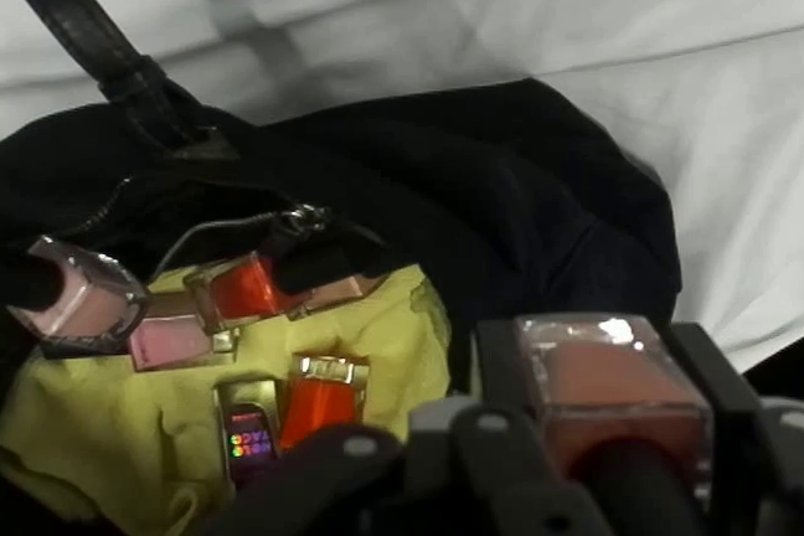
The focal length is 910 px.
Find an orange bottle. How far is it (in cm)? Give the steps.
Pixel: (325, 403)
Opposite edges: (287, 401), (361, 411)
Span in pixels = √((361 - 287)² + (411 - 401)²) = 75 px
Physical span ≈ 3.3 cm
Depth = focal length × physical span / span in pixels = 910 × 3.3 / 75 = 40.0 cm
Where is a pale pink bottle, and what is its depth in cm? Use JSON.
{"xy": [84, 302], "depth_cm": 30.2}
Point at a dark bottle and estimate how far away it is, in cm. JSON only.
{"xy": [251, 432], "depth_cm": 40.9}
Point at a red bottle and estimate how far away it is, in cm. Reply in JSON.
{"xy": [247, 289], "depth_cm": 35.1}
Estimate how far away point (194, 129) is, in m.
0.261
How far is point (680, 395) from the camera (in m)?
0.142
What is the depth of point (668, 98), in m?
0.389
